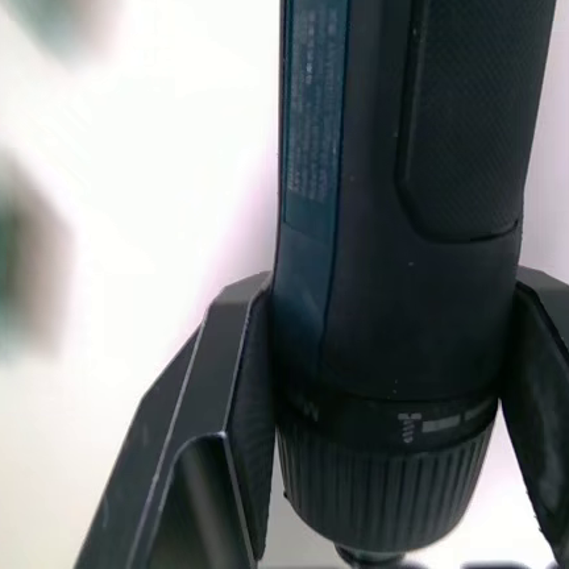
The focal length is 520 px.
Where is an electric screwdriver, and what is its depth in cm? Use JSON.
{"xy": [415, 41], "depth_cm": 5.9}
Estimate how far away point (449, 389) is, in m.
0.074
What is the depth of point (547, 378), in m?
0.069
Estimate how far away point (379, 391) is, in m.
0.073
